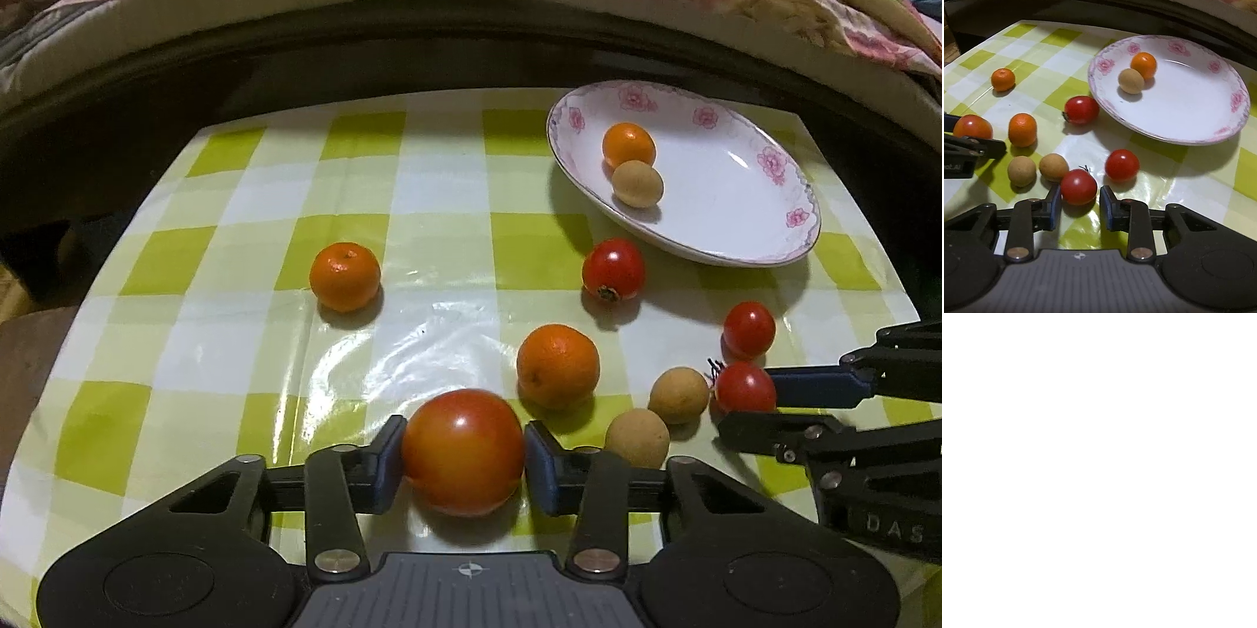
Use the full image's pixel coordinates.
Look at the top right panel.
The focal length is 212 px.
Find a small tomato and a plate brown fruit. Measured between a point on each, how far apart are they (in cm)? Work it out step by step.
Small tomato: at (1078, 186), depth: about 14.0 cm
Plate brown fruit: at (1131, 81), depth: about 21.8 cm
Offset in the image plane: about 11.1 cm
Depth offset = 21.8 - 14.0 = 7.8 cm
Distance = sqrt(offset in the image plane^2 + depth offset^2) = sqrt(11.1^2 + 7.8^2) = 13.6 cm
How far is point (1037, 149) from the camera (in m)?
0.21
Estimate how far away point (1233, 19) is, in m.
0.19
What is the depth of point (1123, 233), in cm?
15.3
